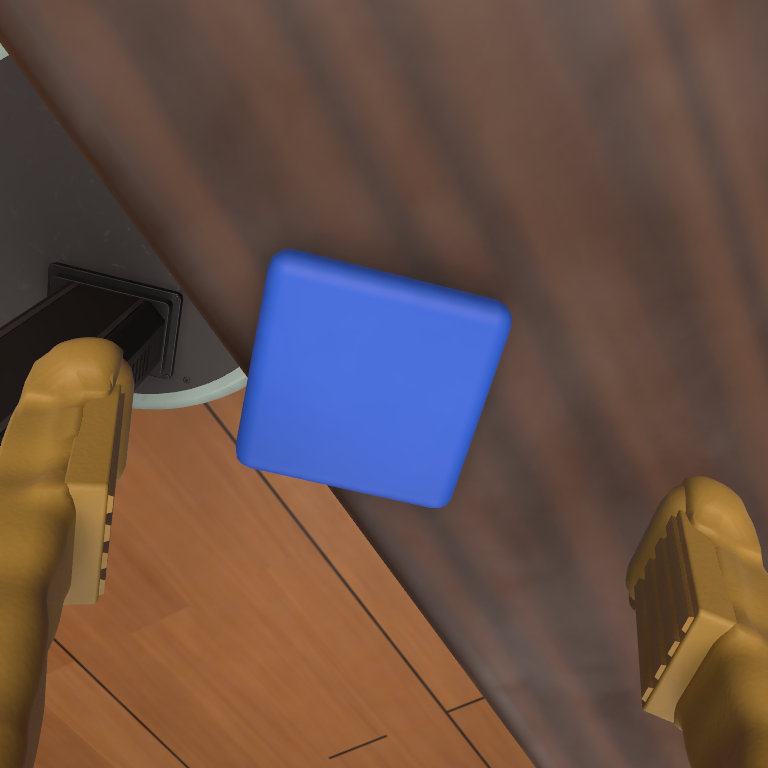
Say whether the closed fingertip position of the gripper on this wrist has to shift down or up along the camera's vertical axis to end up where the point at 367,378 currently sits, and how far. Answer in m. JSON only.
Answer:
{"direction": "up", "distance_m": 0.018}

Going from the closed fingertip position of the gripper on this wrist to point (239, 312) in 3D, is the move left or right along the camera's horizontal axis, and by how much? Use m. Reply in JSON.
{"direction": "left", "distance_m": 0.039}

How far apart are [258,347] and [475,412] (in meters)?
0.056

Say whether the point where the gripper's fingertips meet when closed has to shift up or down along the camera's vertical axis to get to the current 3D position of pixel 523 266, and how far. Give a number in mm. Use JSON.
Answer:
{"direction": "up", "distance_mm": 46}

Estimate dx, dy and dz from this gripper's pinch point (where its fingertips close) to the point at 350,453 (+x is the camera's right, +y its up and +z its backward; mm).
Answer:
(-11, -1, -42)

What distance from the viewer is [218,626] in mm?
1201

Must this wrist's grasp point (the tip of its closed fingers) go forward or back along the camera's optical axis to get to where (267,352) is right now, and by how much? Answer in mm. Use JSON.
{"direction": "forward", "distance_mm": 31}

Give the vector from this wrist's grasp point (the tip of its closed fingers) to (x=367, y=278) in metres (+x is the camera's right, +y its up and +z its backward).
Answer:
(-0.006, 0.042, -0.024)

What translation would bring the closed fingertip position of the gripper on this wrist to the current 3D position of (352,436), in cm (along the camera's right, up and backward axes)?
(-1.0, 0.4, -4.0)

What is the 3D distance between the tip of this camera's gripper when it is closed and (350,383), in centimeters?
3.9

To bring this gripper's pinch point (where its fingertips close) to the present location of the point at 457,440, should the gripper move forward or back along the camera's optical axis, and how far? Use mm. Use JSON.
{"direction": "forward", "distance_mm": 40}

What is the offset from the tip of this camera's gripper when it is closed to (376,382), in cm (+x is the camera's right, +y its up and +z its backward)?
(-0.4, 1.7, -3.3)

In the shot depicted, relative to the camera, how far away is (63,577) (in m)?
0.089

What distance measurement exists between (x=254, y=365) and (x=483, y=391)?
5.7 cm

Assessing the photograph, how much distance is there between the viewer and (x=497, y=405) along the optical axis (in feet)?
0.601

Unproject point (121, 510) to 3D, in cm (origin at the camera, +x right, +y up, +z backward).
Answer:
(-42.2, -20.3, -110.2)

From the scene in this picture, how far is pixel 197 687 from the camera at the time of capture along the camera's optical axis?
126.5cm

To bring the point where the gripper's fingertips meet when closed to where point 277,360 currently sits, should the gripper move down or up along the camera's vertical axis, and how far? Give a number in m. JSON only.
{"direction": "up", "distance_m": 0.023}

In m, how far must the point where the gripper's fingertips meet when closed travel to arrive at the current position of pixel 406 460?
0.043

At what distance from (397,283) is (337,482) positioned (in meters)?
0.056
